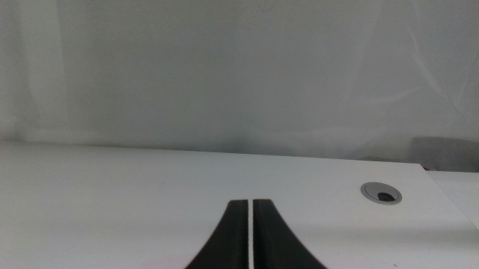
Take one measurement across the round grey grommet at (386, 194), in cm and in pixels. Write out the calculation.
Physical span ≈ 5.7 cm
Edges: (361, 189), (401, 197)
Span in pixels = sqrt((401 - 361)^2 + (197 - 189)^2) = 41 px
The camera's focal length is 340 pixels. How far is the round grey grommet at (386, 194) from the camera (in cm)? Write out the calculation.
Depth = focal length * physical span / span in pixels = 340 * 5.7 / 41 = 47.3 cm
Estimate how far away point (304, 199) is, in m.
0.473
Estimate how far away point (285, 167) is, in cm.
55.5
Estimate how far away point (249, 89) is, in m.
0.574
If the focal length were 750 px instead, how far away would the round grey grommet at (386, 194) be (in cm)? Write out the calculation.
Depth = focal length * physical span / span in pixels = 750 * 5.7 / 41 = 104.3 cm
